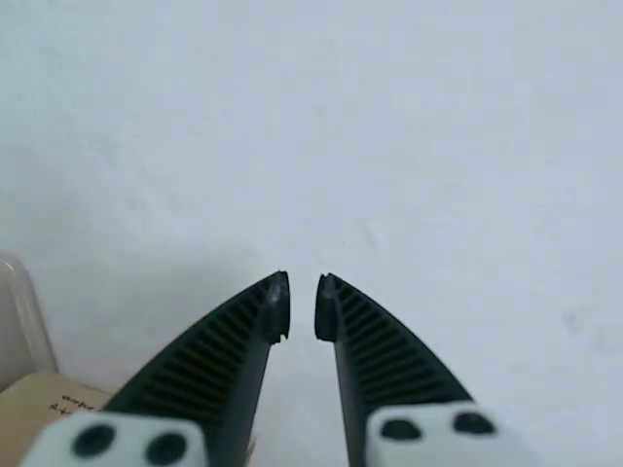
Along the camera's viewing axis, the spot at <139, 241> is 19.5 centimetres out.
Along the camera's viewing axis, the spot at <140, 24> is 18.5 centimetres out.
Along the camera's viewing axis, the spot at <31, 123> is 19.4 centimetres out.
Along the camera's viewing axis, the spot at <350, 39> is 18.0 centimetres out.
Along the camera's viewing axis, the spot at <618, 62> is 17.4 centimetres out.
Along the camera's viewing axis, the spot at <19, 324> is 20.0 centimetres out.
